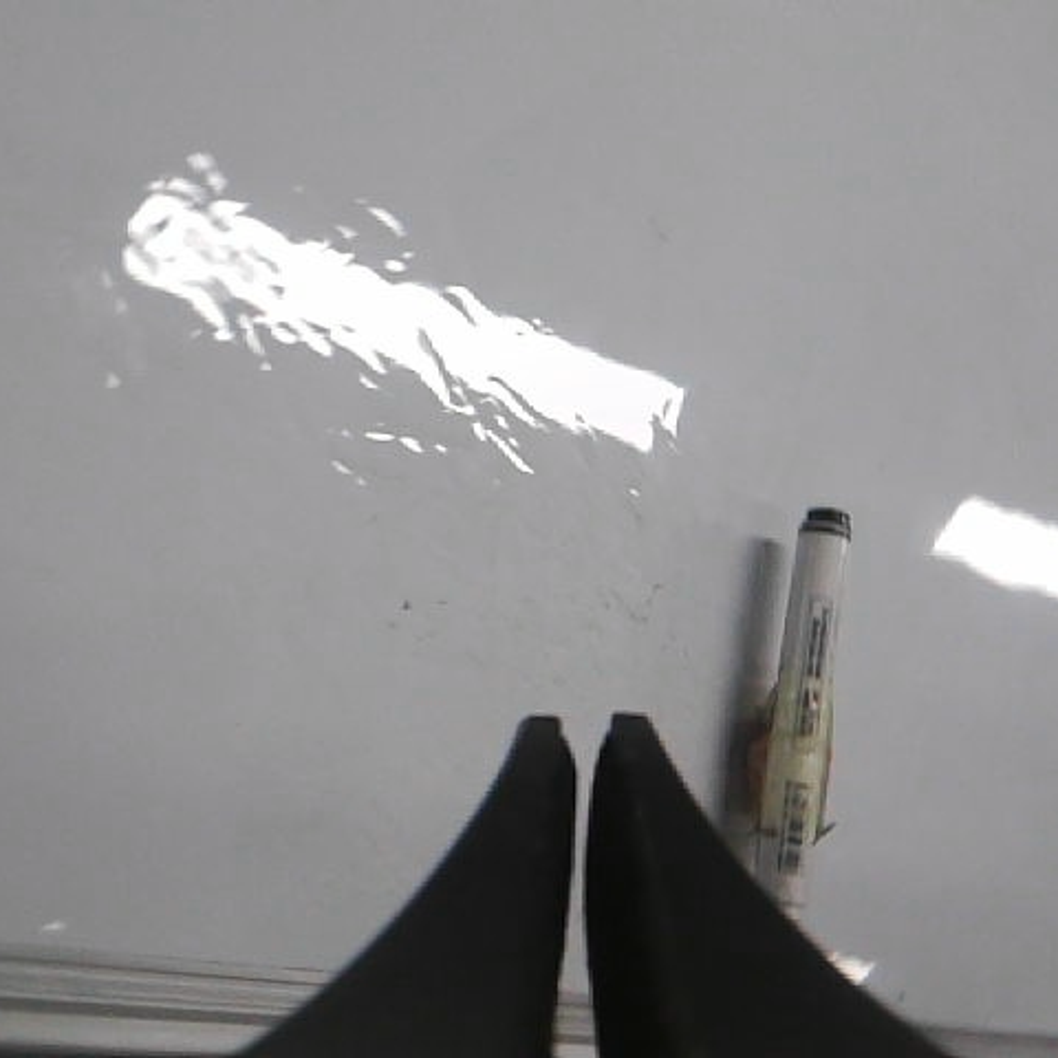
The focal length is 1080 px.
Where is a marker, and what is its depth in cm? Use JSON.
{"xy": [801, 721], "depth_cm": 30.2}
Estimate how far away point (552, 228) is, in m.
0.31
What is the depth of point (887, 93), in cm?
39.6
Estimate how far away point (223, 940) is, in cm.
23.6
